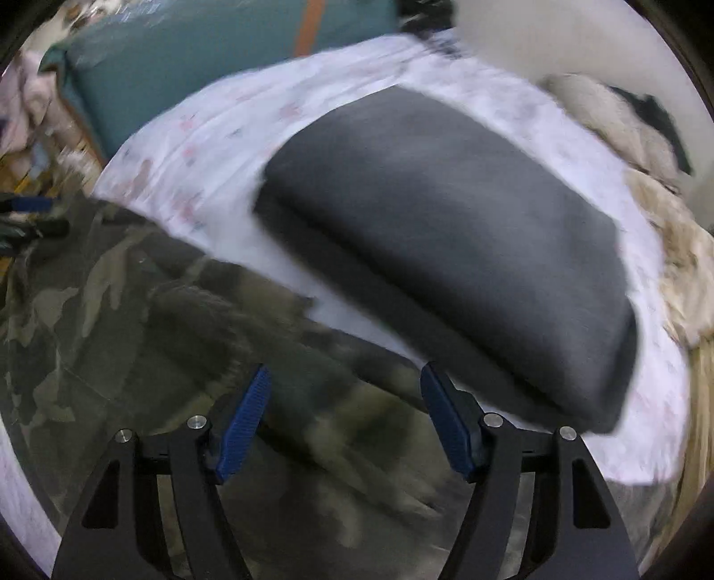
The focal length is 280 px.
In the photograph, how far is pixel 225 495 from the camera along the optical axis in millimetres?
116

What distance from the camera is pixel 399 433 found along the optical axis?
0.444 ft

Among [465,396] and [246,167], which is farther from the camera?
[246,167]

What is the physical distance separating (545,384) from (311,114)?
1.096 ft

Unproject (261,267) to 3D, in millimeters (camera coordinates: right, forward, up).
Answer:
(-57, 176, 21)

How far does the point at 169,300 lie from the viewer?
158 millimetres

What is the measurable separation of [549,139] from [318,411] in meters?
0.609

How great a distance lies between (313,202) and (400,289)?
68 mm

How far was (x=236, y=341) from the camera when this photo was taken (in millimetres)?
154

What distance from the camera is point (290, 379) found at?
0.140 metres

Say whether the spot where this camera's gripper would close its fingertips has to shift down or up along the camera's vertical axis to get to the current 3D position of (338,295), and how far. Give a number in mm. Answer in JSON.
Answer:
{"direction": "up", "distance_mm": 39}

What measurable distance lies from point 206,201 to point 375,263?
151 mm

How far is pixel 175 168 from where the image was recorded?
205mm

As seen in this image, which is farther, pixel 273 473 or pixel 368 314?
pixel 368 314

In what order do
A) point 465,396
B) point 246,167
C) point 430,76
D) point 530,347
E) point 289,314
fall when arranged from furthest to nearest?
1. point 430,76
2. point 246,167
3. point 289,314
4. point 530,347
5. point 465,396

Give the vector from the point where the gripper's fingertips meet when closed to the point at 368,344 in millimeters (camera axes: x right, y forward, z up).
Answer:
(11, 29, 10)

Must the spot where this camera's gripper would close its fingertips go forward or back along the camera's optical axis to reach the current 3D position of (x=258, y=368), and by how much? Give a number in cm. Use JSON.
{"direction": "back", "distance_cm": 2.7}

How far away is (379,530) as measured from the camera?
0.380ft

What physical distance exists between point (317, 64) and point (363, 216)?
420 millimetres

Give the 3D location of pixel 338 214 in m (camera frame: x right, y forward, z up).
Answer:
(-0.005, 0.143, 0.045)

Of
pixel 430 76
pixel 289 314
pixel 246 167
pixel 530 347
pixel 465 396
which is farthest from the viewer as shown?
pixel 430 76

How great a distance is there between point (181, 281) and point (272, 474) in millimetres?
135

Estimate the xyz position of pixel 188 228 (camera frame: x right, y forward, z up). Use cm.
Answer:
(-12.2, 18.3, 5.4)

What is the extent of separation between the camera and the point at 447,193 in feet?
0.470

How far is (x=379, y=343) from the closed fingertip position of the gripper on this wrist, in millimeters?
41

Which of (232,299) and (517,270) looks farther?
(232,299)

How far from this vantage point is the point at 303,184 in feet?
0.477
